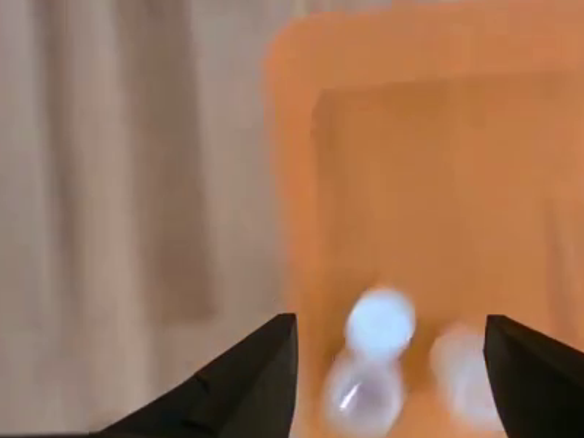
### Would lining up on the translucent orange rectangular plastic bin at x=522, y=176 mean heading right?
Yes

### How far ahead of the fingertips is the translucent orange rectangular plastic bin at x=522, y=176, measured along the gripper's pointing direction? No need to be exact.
15 cm

